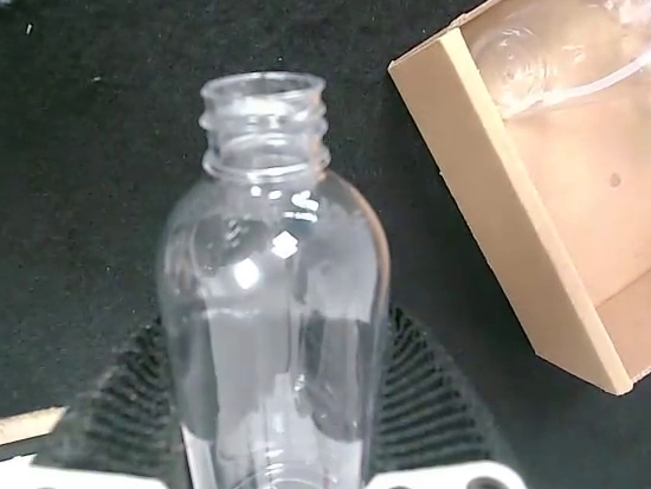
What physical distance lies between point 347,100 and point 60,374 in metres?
0.159

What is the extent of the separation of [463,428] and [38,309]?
174 millimetres

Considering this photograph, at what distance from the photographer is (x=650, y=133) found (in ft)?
0.854

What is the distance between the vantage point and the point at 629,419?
278mm

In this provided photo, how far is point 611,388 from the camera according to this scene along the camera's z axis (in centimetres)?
22.0

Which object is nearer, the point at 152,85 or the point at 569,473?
the point at 152,85

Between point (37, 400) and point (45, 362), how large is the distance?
0.050 ft

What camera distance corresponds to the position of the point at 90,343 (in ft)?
0.686

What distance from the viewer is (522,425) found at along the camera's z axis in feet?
0.861

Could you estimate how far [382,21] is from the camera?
0.732ft

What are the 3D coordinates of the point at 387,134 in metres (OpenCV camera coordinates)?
(0.026, -0.047, 0.229)

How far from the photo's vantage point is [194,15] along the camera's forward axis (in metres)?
0.205

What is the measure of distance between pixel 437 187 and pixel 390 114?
0.038 metres

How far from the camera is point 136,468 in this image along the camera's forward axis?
8.4 centimetres

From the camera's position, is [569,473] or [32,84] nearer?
[32,84]

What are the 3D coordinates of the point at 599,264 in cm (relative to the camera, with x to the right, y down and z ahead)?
(13.1, 1.0, 26.3)

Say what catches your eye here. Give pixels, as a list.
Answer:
- uncapped bottle (277,239)
